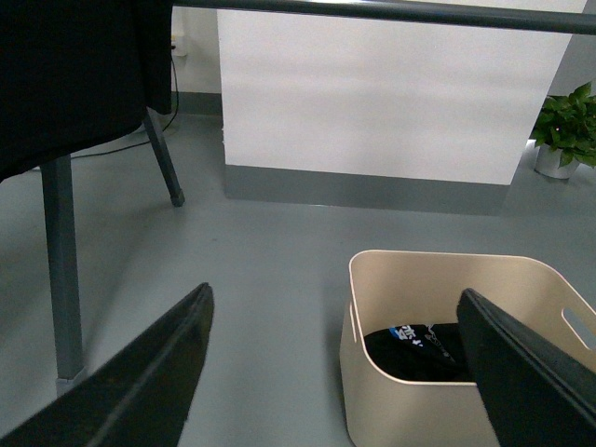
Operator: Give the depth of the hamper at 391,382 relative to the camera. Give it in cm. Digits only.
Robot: 46.5
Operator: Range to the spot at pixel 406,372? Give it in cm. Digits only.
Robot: 66.1
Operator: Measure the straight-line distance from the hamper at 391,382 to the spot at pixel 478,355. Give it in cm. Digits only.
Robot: 41.5
